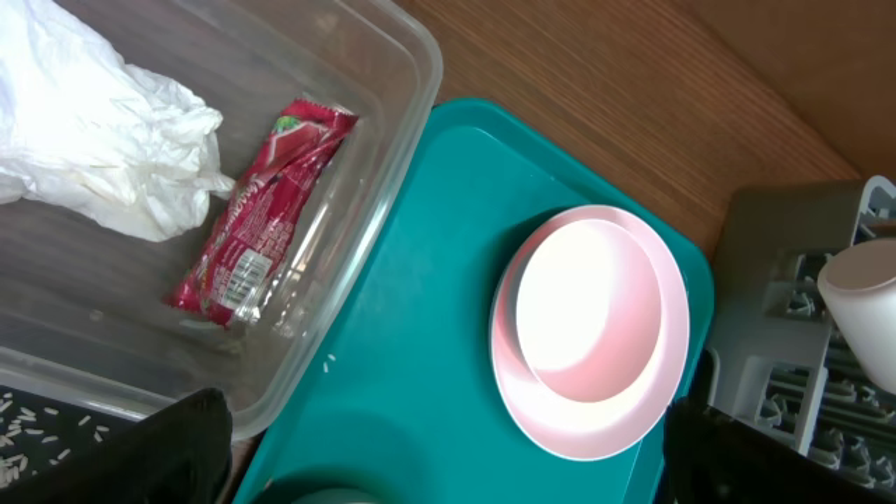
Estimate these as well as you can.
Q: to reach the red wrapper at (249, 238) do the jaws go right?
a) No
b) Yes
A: a
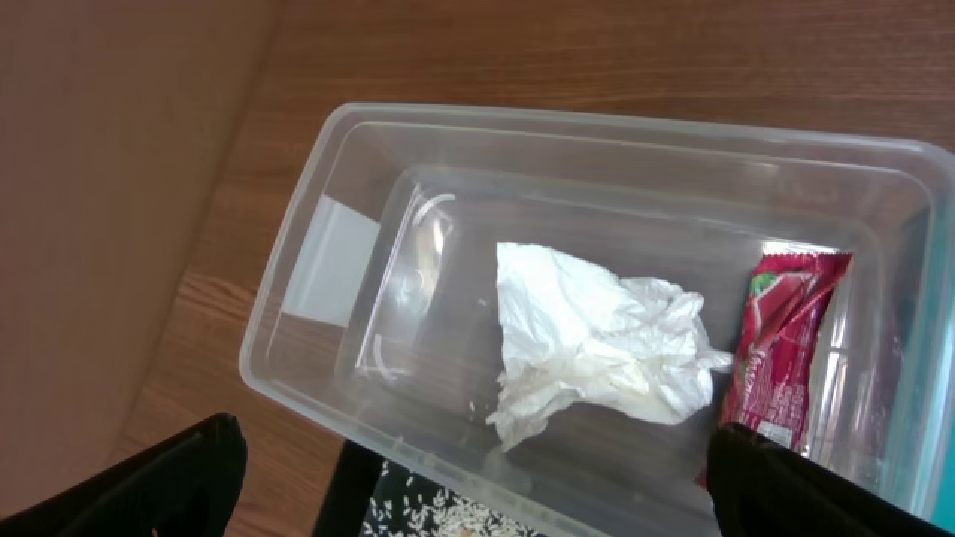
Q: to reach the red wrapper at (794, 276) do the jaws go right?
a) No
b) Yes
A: b
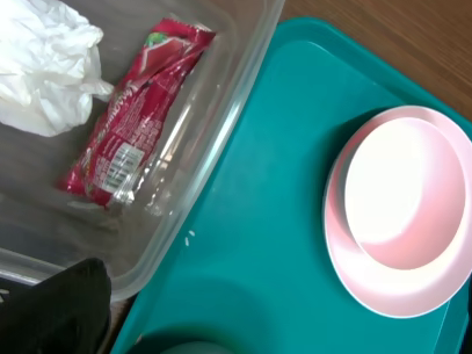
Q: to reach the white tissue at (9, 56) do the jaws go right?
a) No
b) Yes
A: a
